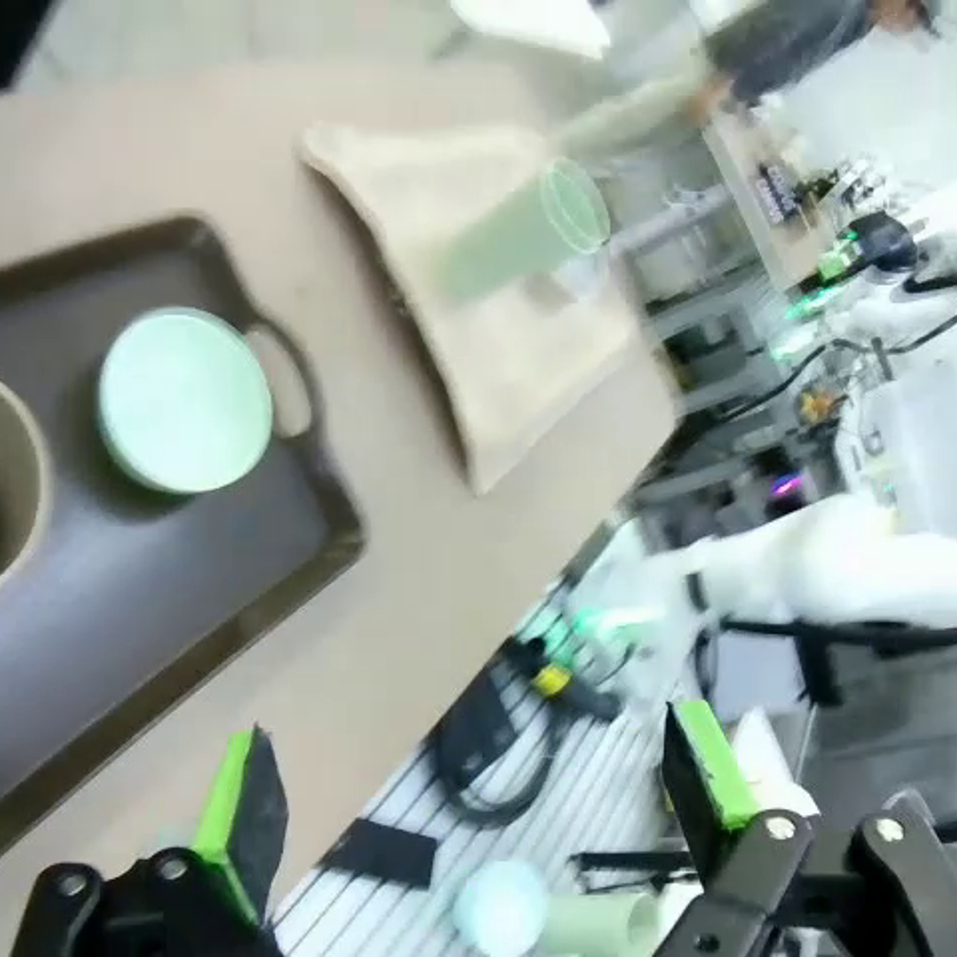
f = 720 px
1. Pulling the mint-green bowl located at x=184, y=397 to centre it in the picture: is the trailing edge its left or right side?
Left
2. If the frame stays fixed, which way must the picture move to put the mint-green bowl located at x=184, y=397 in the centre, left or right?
Right
